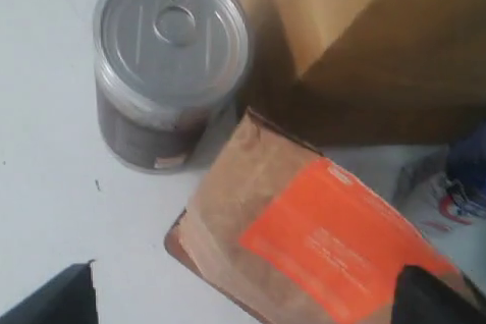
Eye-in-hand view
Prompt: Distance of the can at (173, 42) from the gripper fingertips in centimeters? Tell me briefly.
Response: Looks like 15.5 centimeters.

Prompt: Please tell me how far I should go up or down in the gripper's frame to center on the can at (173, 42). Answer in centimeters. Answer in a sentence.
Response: Move the gripper 4.3 centimeters up.

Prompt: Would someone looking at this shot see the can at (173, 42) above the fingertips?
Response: Yes.

